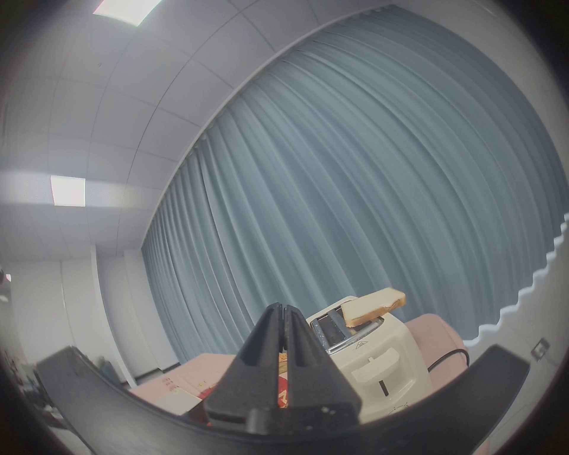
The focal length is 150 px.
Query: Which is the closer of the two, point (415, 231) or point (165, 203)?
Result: Point (415, 231)
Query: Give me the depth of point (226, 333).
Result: 4.3 feet
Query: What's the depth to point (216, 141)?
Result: 4.6 feet
